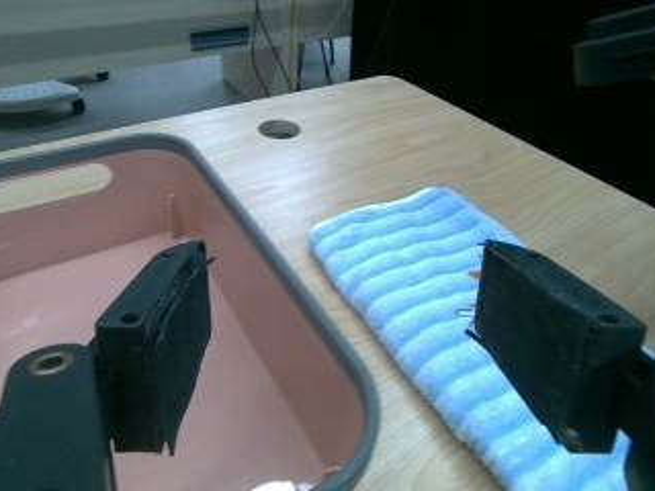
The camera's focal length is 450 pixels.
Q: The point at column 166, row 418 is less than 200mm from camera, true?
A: Yes.
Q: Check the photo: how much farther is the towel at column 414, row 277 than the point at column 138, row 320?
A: by 259mm
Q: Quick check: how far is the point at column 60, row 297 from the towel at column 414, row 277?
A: I'd say 251mm.
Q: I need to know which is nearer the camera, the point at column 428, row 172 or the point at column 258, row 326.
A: The point at column 258, row 326 is in front.
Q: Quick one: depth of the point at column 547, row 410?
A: That's 80mm.
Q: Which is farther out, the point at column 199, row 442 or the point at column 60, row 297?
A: Farther: the point at column 60, row 297
